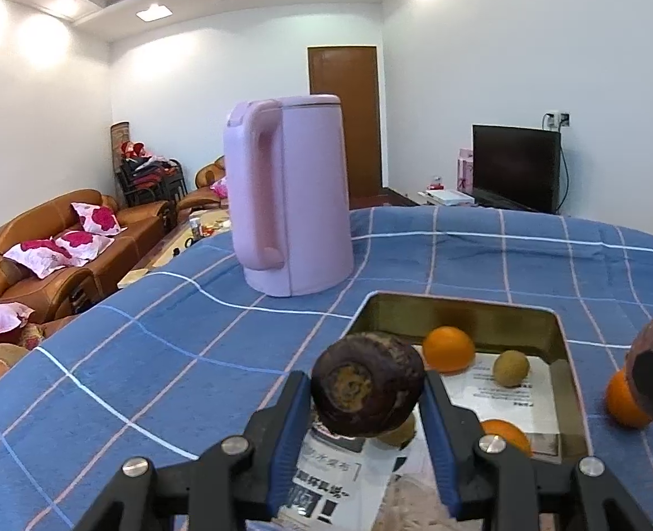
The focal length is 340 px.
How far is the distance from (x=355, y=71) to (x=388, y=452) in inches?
175.34

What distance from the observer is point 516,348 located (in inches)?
9.08

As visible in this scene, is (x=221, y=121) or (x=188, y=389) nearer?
(x=188, y=389)

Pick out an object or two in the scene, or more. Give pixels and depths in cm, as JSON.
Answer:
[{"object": "open tin", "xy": [559, 338], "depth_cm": 18.8}, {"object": "small greenish fruit", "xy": [511, 368], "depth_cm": 19.9}, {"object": "blue checked bench", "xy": [150, 348], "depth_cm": 27.6}, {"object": "loose orange", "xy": [622, 404], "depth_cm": 14.2}, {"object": "tall pink kettle", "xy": [290, 203], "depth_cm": 33.7}]

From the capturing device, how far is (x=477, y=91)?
2029 mm

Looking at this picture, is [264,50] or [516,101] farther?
[264,50]

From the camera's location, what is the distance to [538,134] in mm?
1334

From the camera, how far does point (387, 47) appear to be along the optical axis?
140.52 inches

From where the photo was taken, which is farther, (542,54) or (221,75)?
(221,75)

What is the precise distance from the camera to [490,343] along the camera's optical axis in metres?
0.239

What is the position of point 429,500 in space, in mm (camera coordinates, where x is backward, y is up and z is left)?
(-139, -120, -50)

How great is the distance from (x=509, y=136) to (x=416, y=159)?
1.790m

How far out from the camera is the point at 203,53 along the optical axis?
3.438 meters

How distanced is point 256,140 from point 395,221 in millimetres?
238

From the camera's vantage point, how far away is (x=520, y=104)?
1.606 meters

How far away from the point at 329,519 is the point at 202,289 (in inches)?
11.60

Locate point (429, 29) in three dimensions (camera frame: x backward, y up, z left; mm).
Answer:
(-2463, 2177, -857)

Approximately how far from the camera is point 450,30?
213.7 cm
